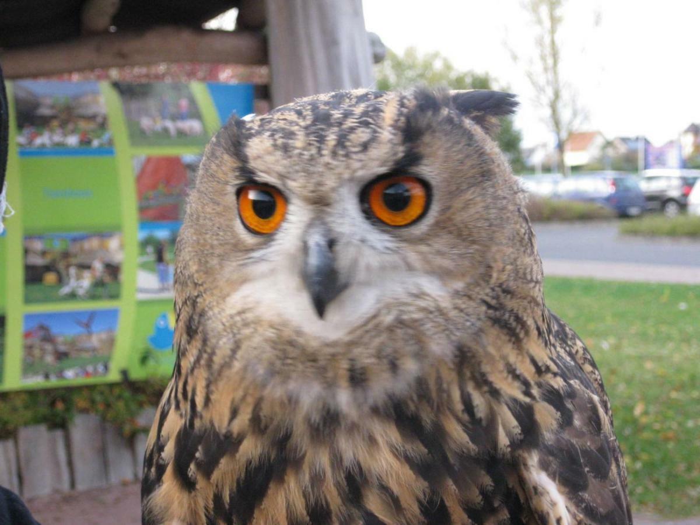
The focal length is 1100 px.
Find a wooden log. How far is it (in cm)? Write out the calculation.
Position in the image: (87, 452)
Opposite edges: (84, 413), (90, 487)
Size in pixels = √((90 - 84)² + (487 - 413)²) = 74 px
Actual size ≈ 30.0 cm
Depth = focal length × actual size / size in pixels = 1100 × 30.0 / 74 = 445.9 cm
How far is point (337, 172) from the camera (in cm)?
229.4
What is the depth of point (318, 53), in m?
3.613
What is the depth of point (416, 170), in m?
2.334
